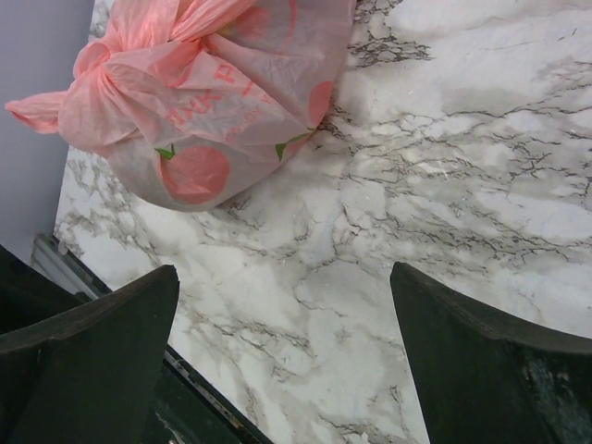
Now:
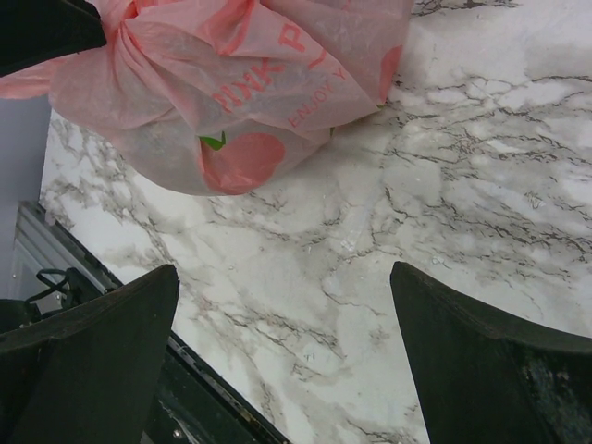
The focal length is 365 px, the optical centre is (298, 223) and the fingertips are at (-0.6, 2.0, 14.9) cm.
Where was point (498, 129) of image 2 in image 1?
[425, 154]
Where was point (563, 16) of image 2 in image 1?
[465, 66]
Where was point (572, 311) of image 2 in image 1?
[491, 301]
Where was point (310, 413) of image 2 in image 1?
[288, 411]
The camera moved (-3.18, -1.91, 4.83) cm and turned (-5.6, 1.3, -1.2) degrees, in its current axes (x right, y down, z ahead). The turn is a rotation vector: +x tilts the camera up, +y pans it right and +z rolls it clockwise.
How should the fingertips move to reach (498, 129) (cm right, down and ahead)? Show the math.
Same point in image 1: (425, 154)
Lens distortion: small
Without the rotation = (425, 154) rotated by (5.6, -1.3, 1.2) degrees = (420, 120)
Disparity in x = 420 - 498 = -78 px
Pixels from centre = 420 - 298 = 122 px
Depth = (focal length * move right - pixels from centre * move ahead) / disparity = (365 * (-3.18) - 122 * 4.83) / (-78) = (-1160.7 - 589.26) / (-78) = -1749.96 / (-78) = 22.4 cm
Right of the camera ≈ 12.4 cm
Down from the camera ≈ -5.9 cm
From the fingertips = (right, down, depth) - fingertips = (12.4, -5.9, 22.4) - (-0.6, 2.0, 14.9) = (13.0, -7.9, 7.5) cm
Between the fingers? no
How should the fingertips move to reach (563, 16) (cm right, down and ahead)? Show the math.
Same point in image 1: (465, 66)
Lens distortion: small
Without the rotation = (465, 66) rotated by (5.6, -1.3, 1.2) degrees = (467, 27)
Disparity in x = 467 - 563 = -96 px
Pixels from centre = 467 - 298 = 169 px
Depth = (focal length * move right - pixels from centre * move ahead) / disparity = (365 * (-3.18) - 169 * 4.83) / (-96) = (-1160.7 - 816.27) / (-96) = -1976.97 / (-96) = 20.6 cm
Right of the camera ≈ 15.2 cm
Down from the camera ≈ -11.9 cm
From the fingertips = (right, down, depth) - fingertips = (15.2, -11.9, 20.6) - (-0.6, 2.0, 14.9) = (15.8, -13.9, 5.7) cm
Between the fingers? no
